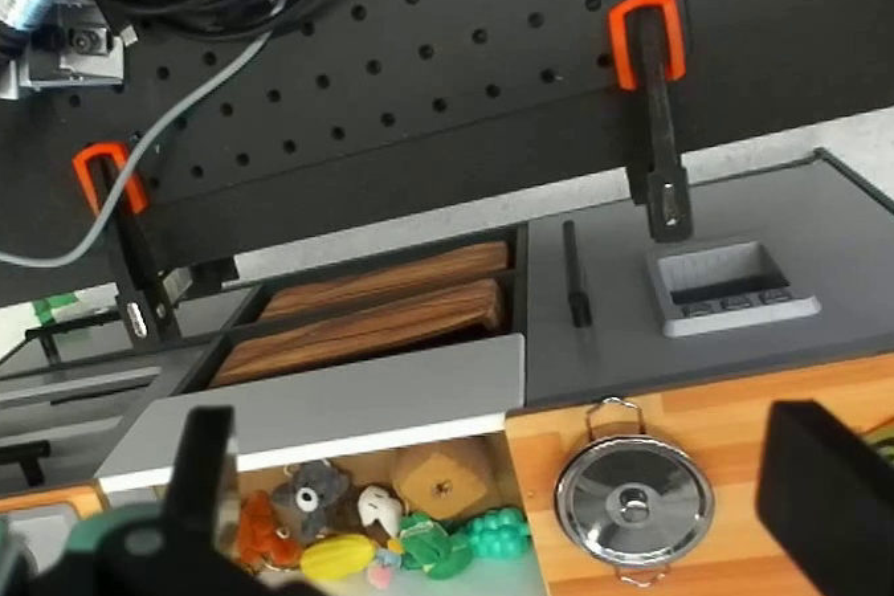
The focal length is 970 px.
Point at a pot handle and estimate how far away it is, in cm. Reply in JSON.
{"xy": [615, 401], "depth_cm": 66.7}
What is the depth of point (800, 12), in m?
0.448
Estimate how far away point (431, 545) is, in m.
0.795
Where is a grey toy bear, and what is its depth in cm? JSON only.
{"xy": [321, 484], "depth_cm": 80.9}
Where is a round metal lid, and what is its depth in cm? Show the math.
Position in the image: (632, 497)
Endpoints: (566, 468), (702, 536)
Apparent span = sqrt((702 - 566)^2 + (536 - 468)^2) = 152 px
Actual span ≈ 9.9 cm
Distance = focal length * actual span / apparent span = 970 * 9.9 / 152 = 63.2 cm
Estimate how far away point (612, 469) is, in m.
0.658
